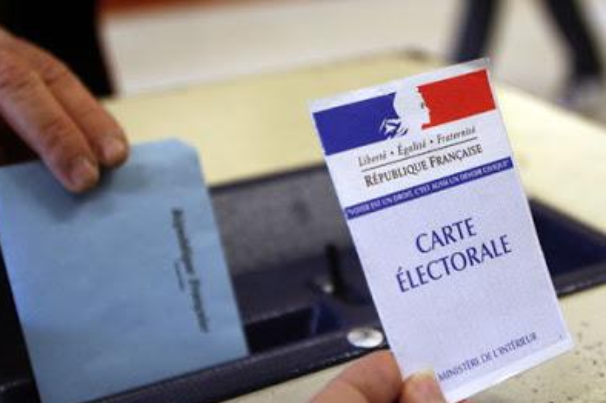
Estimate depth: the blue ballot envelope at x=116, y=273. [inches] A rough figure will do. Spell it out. Twenty-four inches.
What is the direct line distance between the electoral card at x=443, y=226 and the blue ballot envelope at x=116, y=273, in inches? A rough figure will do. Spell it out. Seven inches.
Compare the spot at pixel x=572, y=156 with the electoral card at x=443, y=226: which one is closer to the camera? The electoral card at x=443, y=226.
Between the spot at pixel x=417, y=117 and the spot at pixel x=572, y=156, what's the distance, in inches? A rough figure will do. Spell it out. Twelve inches.
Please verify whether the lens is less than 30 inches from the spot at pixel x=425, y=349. Yes.
